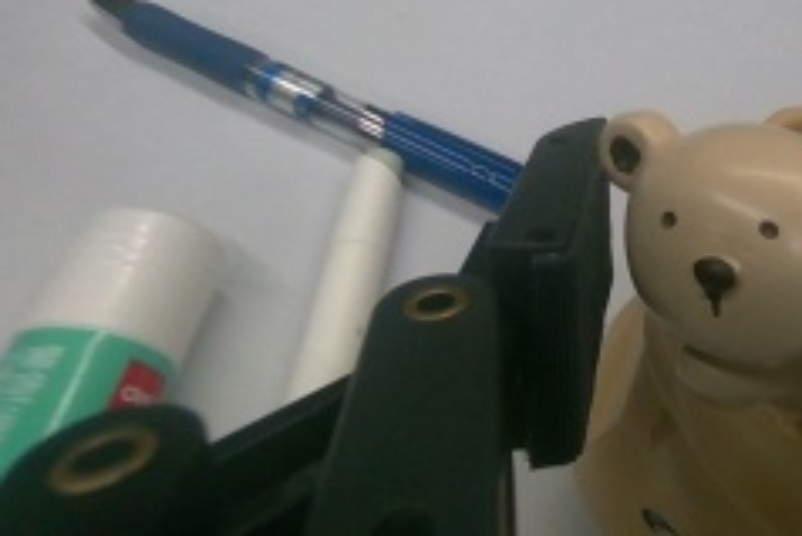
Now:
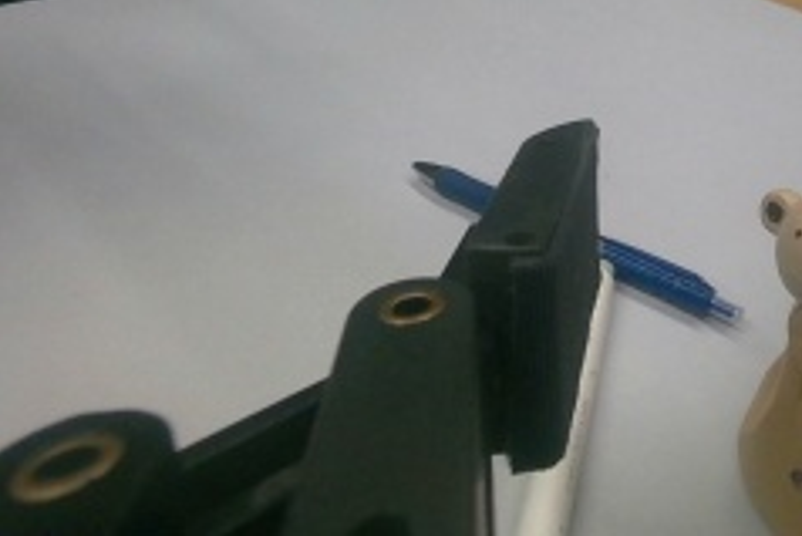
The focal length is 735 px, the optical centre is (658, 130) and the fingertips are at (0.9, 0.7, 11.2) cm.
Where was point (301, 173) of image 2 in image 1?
out of view
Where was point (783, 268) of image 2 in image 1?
[637, 266]
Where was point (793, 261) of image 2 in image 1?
[659, 268]
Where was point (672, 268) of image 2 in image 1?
[484, 157]
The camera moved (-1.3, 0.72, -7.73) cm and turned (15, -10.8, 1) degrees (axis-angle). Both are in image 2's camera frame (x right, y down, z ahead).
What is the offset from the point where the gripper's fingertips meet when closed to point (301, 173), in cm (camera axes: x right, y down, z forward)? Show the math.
Same point in image 1: out of view, so can't triangulate
Depth by eye ~ 30.7 cm
Right of the camera = (x - centre x) * depth / focal length = (301 - 658) * 30.7 / 735 = -14.9 cm
Down from the camera = (y - centre y) * depth / focal length = (173 - 130) * 30.7 / 735 = 1.8 cm
Offset = (right, down, depth) - fingertips = (-14.9, 1.8, 30.7) - (0.9, 0.7, 11.2) = (-15.8, 1.1, 19.5) cm
Between the fingers? no
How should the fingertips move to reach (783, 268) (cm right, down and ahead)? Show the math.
Same point in image 1: (637, 266)
Lens distortion: small
Corrected for the turn = (637, 266) rotated by (-15, 10.8, -1) degrees = (786, 483)
Shift in y = 483 - 268 = 215 px
Pixels from centre = 483 - 130 = 353 px
Depth = (focal length * move down - pixels from centre * move ahead) / shift = (735 * 0.72 - 353 * (-7.73)) / 215 = (529.2 - (-2728.69)) / 215 = 3257.89 / 215 = 15.2 cm
Right of the camera = (x - centre x) * depth / focal length = (783 - 658) * 15.2 / 735 = 2.6 cm
Down from the camera = (y - centre y) * depth / focal length = (268 - 130) * 15.2 / 735 = 2.9 cm
Offset = (right, down, depth) - fingertips = (2.6, 2.9, 15.2) - (0.9, 0.7, 11.2) = (1.7, 2.2, 4.0) cm
Between the fingers? no
